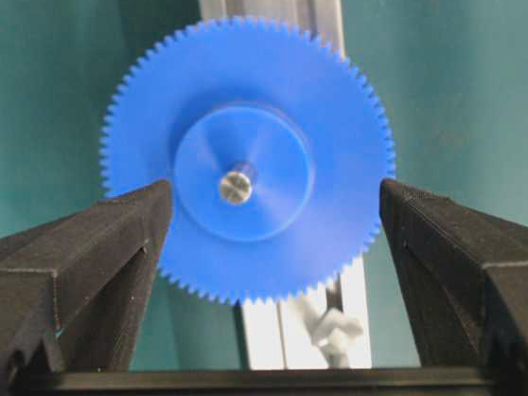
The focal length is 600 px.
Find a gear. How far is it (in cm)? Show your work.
Location: (268, 133)
Endpoints: (167, 37), (333, 277)
Size in pixels = sqrt((333 - 167)**2 + (277 - 37)**2) = 292 px
Real size ~ 12.1 cm
Distance = focal length * real size / size in pixels = 600 * 12.1 / 292 = 24.9 cm
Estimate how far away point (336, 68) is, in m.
0.237
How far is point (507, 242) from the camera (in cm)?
10.7
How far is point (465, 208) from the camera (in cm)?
12.9
